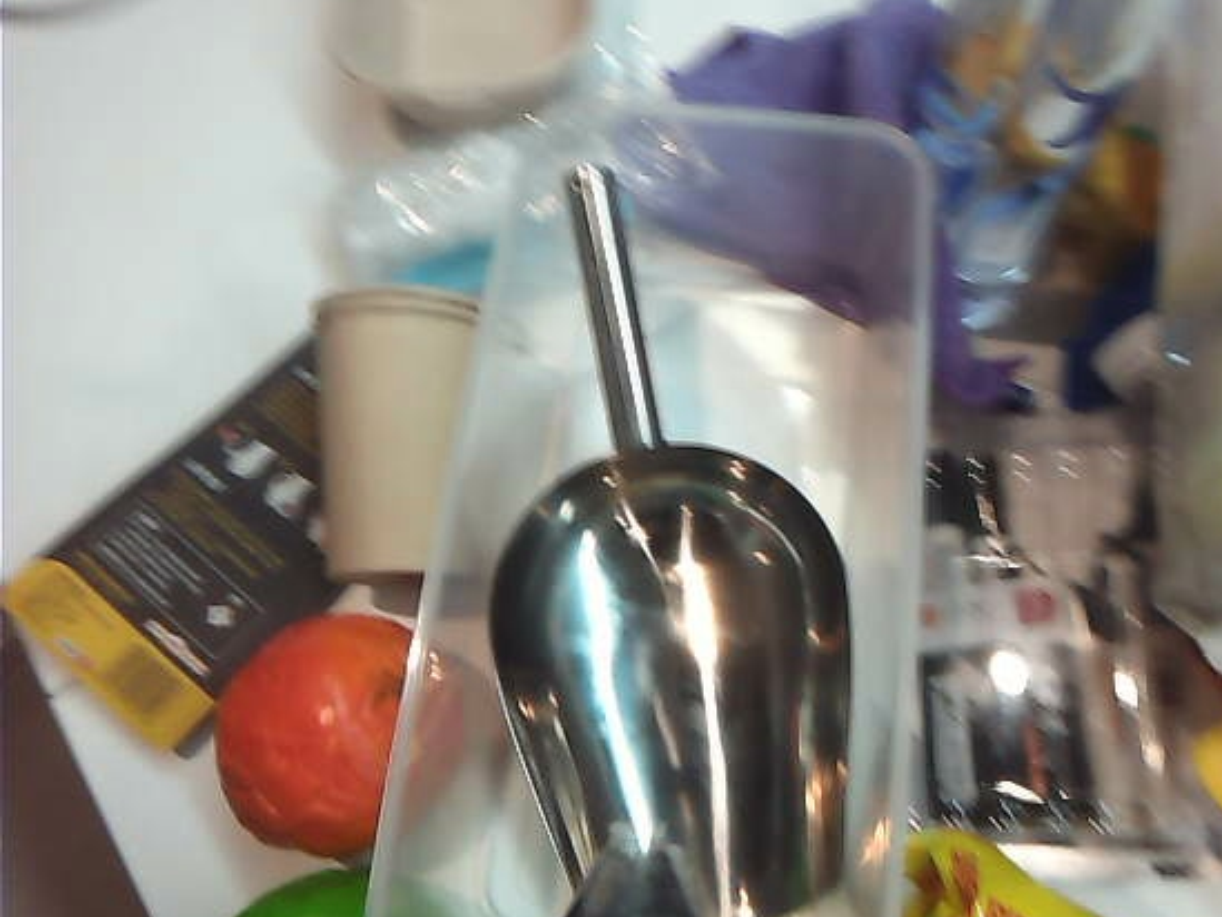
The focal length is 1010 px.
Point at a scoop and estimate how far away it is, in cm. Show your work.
Location: (671, 633)
Edges: (506, 548), (835, 548)
Apparent span = 835 - 506 = 329 px
True span ≈ 11.3 cm
Depth = focal length × true span / apparent span = 1010 × 11.3 / 329 = 34.7 cm
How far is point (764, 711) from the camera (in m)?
0.339
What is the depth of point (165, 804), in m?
0.367
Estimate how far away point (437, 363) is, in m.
0.357
